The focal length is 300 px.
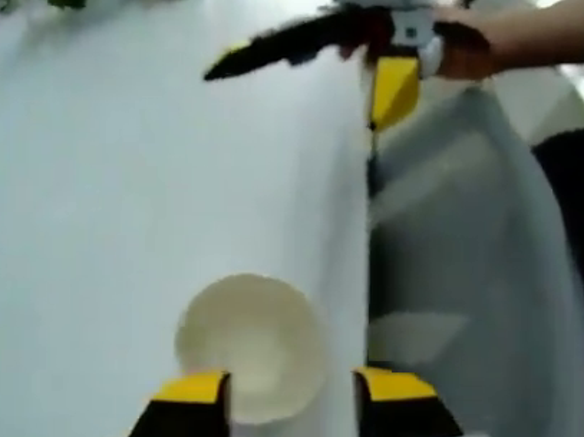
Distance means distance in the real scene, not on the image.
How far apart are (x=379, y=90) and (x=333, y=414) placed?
0.237 metres

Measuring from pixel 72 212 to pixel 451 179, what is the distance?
38.7 centimetres

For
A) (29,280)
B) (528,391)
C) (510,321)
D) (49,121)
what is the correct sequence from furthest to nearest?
(49,121) → (29,280) → (510,321) → (528,391)

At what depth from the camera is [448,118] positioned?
28.1 centimetres

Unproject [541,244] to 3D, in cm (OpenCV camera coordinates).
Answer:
(20.1, 1.5, 18.5)

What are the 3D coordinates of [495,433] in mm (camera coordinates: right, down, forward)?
(163, 163, 153)

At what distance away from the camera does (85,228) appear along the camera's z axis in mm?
250

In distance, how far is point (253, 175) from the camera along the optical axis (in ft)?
1.020

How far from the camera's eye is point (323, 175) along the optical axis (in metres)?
0.327

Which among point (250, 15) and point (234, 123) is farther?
point (250, 15)

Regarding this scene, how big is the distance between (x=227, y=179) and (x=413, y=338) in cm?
24.2

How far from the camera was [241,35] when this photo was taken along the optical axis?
1.497 feet

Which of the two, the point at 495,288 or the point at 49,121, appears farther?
the point at 49,121

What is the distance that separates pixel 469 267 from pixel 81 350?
0.351m

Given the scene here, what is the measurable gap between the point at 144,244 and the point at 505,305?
320 mm

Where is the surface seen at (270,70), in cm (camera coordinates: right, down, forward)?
(-3.0, -21.6, 40.9)

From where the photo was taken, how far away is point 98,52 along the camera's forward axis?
15.55 inches

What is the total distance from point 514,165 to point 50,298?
438 millimetres

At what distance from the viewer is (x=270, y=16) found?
513 millimetres

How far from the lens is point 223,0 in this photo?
537mm

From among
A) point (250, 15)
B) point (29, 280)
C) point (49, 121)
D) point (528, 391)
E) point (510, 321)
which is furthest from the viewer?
point (250, 15)

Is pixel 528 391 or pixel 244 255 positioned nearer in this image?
pixel 528 391

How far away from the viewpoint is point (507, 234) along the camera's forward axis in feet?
0.708
